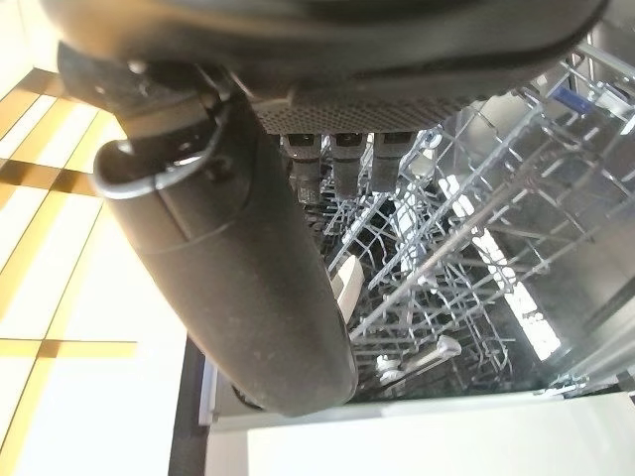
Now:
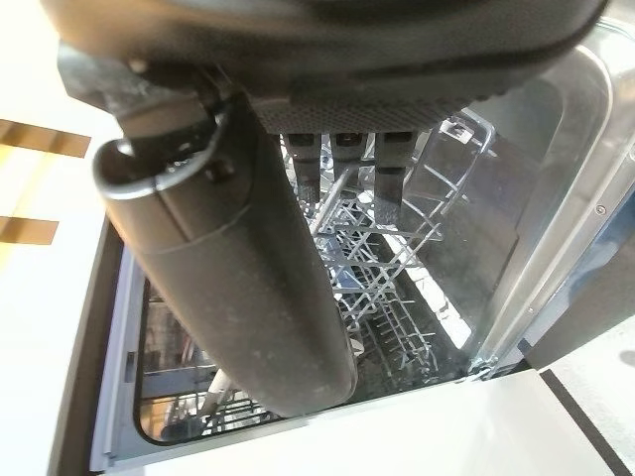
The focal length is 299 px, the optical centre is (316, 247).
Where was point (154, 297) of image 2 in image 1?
hidden
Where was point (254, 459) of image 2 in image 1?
[335, 438]
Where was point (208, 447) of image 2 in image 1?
[295, 419]
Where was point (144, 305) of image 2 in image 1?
hidden
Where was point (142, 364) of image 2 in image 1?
hidden
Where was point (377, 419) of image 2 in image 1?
[453, 420]
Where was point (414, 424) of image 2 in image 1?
[490, 431]
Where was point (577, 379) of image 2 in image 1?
out of view
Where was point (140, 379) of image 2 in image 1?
hidden
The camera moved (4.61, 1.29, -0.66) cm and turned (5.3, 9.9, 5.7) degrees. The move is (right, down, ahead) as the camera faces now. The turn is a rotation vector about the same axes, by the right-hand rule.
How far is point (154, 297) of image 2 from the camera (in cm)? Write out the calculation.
In image 1: hidden, so can't triangulate
Estimated depth ~ 36.7 cm
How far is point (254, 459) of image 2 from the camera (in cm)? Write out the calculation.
In image 1: (335, 438)
Lens distortion: small
With the camera's turn undone = (335, 438) rotated by (-5.3, -9.9, -5.7) degrees = (304, 479)
Shift in x = 304 - 254 = 50 px
Pixels from centre = 304 - 316 = -12 px
Depth = (focal length * move right - pixels from centre * move ahead) / shift = (299 * 4.61 - (-12) * (-0.66)) / 50 = (1378.39 - 7.92) / 50 = 1370.47 / 50 = 27.4 cm
